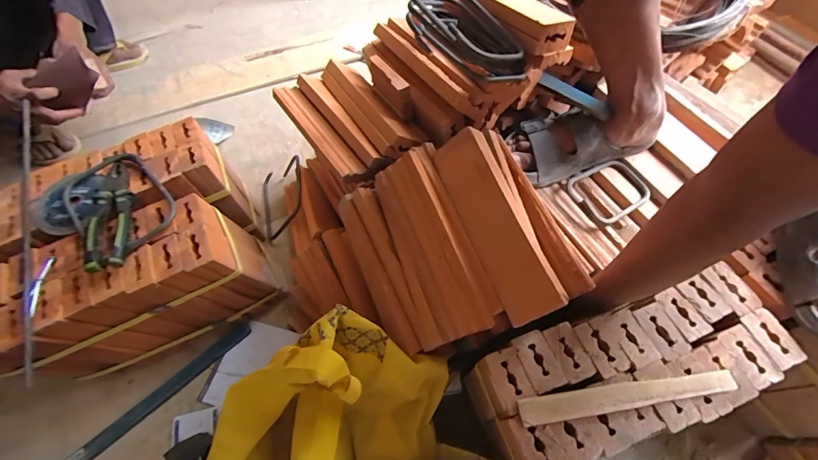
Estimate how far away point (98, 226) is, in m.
0.491
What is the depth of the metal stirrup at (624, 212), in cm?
56.7
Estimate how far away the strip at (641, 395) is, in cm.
40.2
